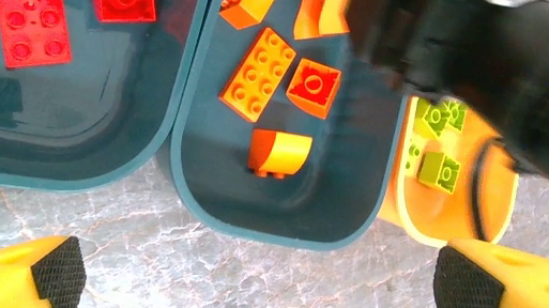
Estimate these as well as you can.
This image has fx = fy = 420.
Q: Whats the length of the orange brick at [248, 92]
Tell me briefly.
A: The longest measurement of the orange brick at [248, 92] is around 6.4 cm.
